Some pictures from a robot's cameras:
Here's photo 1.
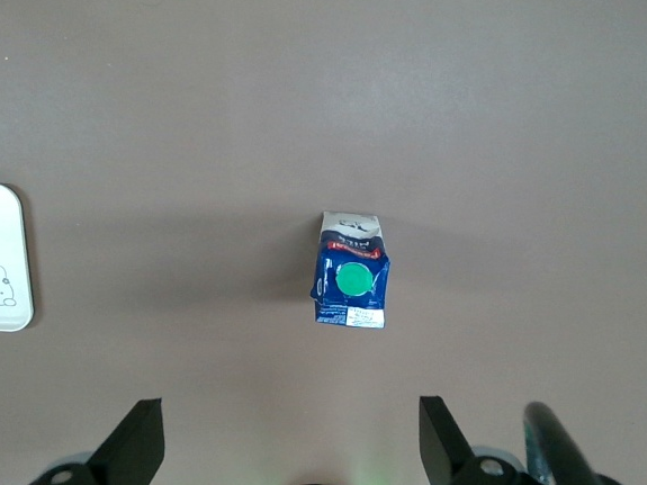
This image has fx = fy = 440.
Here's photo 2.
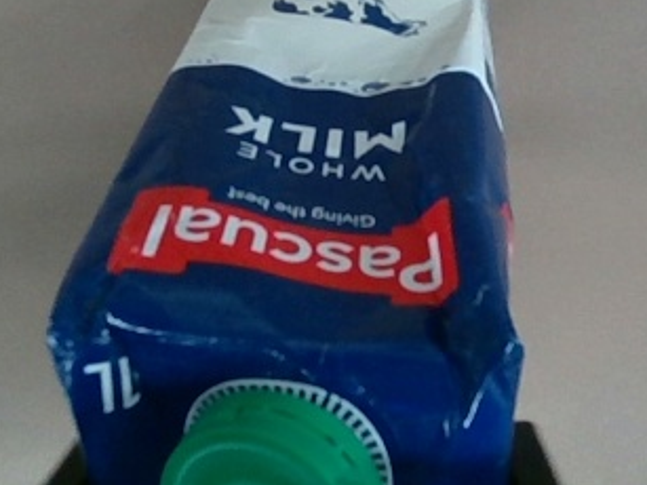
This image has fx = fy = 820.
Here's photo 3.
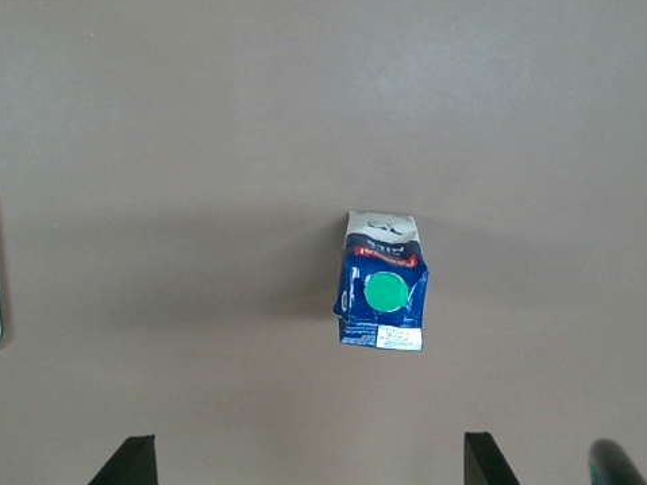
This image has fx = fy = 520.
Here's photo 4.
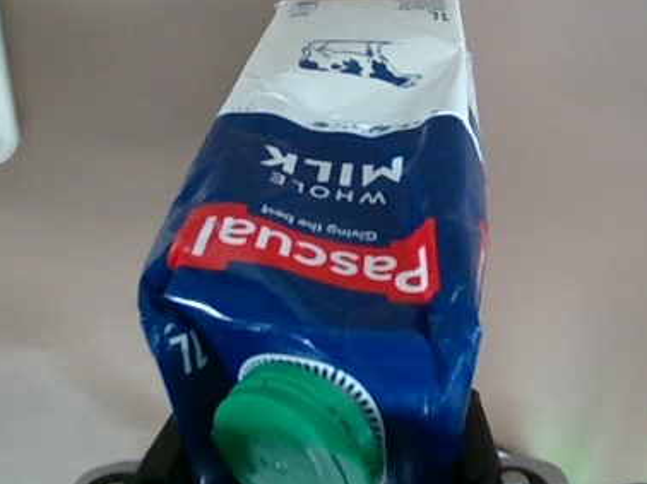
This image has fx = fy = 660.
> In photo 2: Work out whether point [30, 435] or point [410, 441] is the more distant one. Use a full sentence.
Seen from the camera, of point [30, 435] and point [410, 441] the further one is point [30, 435].
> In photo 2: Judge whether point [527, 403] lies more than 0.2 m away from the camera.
Yes
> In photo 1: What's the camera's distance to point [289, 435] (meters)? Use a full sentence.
Relative to the camera, point [289, 435] sits at a depth of 0.688 m.
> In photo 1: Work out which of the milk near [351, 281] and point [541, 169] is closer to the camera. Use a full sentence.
Looking at the milk near [351, 281] and point [541, 169], what sits nearer the lens is the milk near [351, 281].
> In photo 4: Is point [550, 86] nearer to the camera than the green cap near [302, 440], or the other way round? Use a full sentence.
Out of the green cap near [302, 440] and point [550, 86], closest to the camera is the green cap near [302, 440].
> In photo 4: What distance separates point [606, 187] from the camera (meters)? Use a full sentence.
The camera depth at point [606, 187] is 0.511 m.
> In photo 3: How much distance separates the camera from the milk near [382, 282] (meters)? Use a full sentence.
The milk near [382, 282] is at a depth of 0.420 m.
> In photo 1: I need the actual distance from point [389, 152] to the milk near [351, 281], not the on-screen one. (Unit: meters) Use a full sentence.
The 3D distance between point [389, 152] and the milk near [351, 281] comes to 0.241 m.
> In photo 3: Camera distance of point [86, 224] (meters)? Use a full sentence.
Seen from the camera, point [86, 224] lies at a depth of 0.630 m.
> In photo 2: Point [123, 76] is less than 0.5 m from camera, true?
Yes
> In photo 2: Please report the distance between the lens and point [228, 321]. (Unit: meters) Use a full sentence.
By my estimate, point [228, 321] is 0.118 m from the camera.
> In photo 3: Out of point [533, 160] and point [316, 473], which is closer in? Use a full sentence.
Between point [533, 160] and point [316, 473], the one more in the foreground is point [533, 160].
